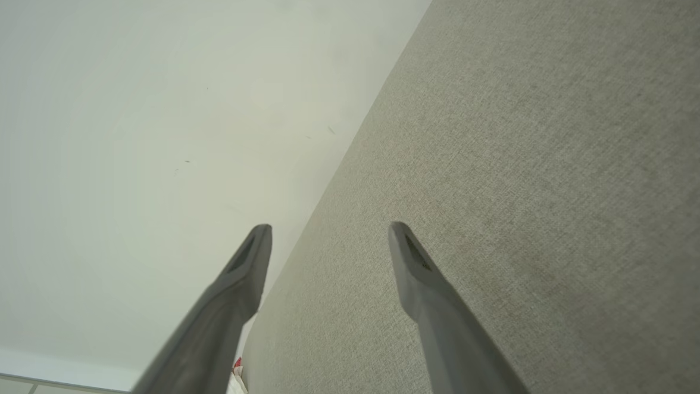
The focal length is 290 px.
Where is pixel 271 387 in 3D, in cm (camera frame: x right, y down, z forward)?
(-10.7, 26.0, 36.9)

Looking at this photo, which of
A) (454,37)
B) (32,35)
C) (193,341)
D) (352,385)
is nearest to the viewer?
(193,341)

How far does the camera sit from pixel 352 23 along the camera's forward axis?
52.4 cm

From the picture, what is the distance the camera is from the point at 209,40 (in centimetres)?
50.9

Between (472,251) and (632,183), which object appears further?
(472,251)

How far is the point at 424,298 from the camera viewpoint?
0.078m

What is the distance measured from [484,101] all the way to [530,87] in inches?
1.22

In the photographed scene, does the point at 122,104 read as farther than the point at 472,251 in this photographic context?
Yes

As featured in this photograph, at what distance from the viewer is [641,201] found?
0.111 m

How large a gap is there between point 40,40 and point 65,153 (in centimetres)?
20.7

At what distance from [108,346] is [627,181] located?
4.235 ft

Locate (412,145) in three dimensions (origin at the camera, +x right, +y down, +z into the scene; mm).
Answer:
(55, -45, 262)

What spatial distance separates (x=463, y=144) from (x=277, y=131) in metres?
0.471

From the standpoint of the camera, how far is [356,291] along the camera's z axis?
26.3 centimetres

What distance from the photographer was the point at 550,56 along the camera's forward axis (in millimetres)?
168

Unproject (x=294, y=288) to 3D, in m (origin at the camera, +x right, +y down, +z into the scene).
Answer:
(-0.084, 0.139, 0.427)

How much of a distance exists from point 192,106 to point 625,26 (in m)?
0.607

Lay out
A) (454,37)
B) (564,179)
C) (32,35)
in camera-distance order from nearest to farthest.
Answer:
(564,179)
(454,37)
(32,35)

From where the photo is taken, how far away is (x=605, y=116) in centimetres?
13.2

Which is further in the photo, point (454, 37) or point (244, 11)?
point (244, 11)

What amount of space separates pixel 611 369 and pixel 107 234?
0.896 m

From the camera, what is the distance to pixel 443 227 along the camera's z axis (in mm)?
194

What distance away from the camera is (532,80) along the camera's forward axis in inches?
6.81
